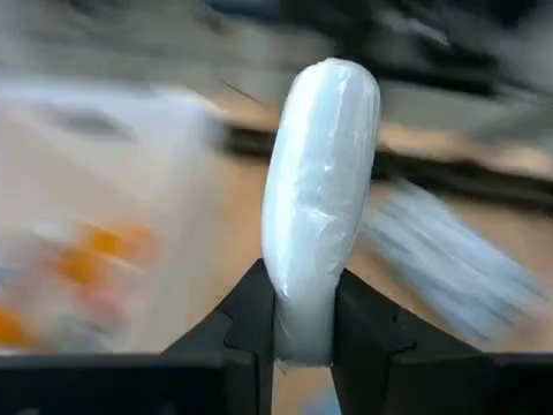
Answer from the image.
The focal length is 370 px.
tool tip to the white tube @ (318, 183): 1.3 inches.
